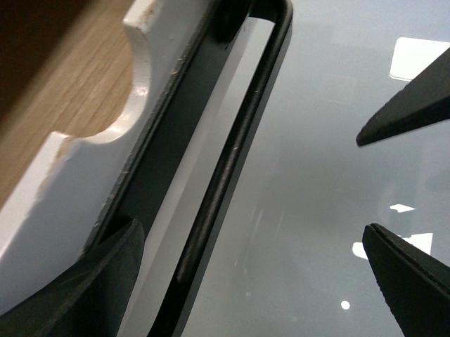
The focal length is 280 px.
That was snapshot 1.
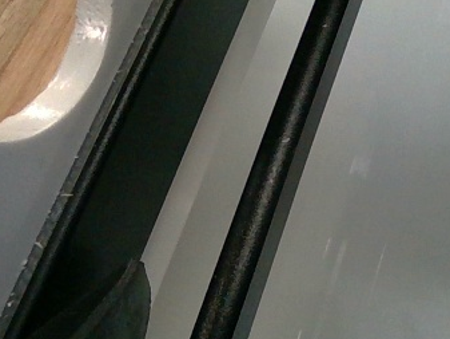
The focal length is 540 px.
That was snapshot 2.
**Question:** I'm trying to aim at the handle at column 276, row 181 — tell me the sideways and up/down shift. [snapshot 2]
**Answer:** 14 millimeters left, 19 millimeters up.

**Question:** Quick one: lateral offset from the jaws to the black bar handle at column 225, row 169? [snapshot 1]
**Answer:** 9 millimeters left.

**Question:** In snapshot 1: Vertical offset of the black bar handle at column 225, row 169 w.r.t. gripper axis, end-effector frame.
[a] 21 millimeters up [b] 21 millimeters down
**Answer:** a

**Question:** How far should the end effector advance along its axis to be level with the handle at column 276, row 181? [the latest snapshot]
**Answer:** 6 millimeters.

